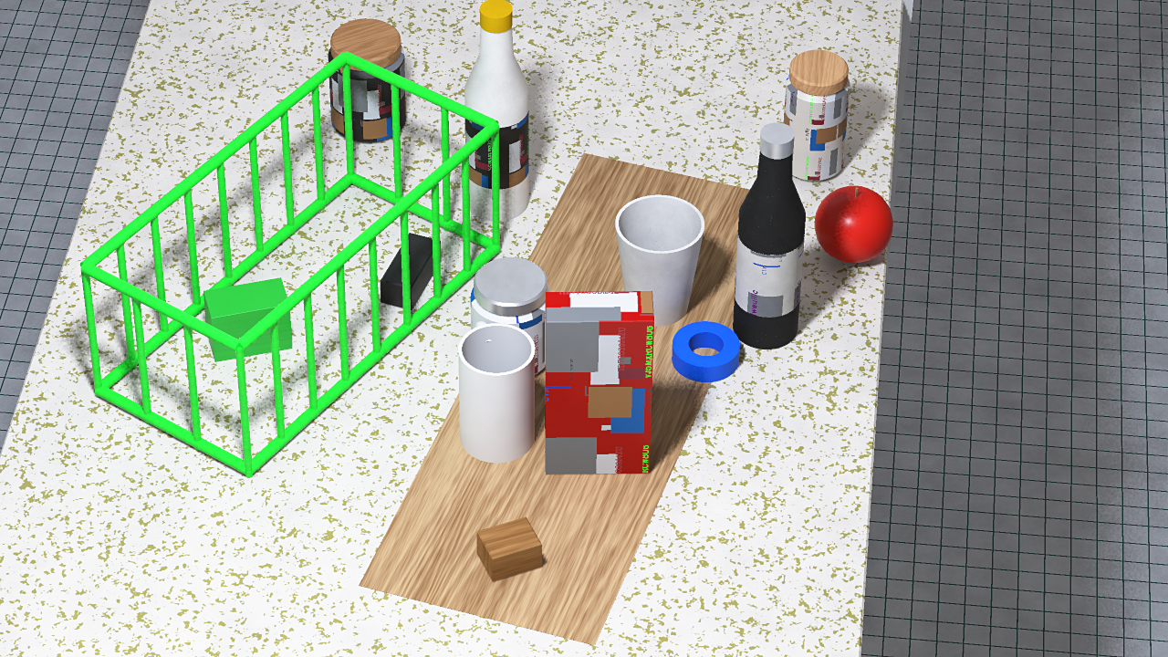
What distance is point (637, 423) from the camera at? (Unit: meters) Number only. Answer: 3.01
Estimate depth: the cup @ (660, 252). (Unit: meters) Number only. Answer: 3.11
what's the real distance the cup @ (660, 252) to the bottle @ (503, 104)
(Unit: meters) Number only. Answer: 0.22
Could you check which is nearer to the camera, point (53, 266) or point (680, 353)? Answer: point (680, 353)
